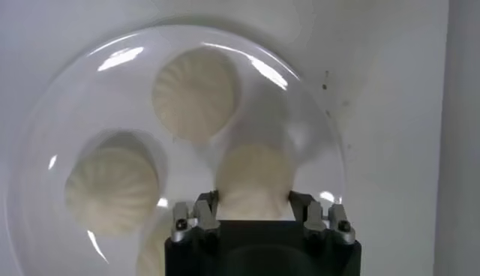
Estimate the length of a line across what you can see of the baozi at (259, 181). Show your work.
Physical size ≈ 7.3 cm
Edge pixels: (216, 181), (292, 181)
Apparent size = 292 - 216 = 76 px
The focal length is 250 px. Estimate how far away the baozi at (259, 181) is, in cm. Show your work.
Distance = focal length × physical size / apparent size = 250 × 7.3 / 76 = 24.0 cm
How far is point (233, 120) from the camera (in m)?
0.261
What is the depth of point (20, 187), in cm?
23.2
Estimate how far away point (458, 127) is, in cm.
29.8
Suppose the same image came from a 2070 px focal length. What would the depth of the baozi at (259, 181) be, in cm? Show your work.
Distance = focal length × physical size / apparent size = 2070 × 7.3 / 76 = 198.8 cm
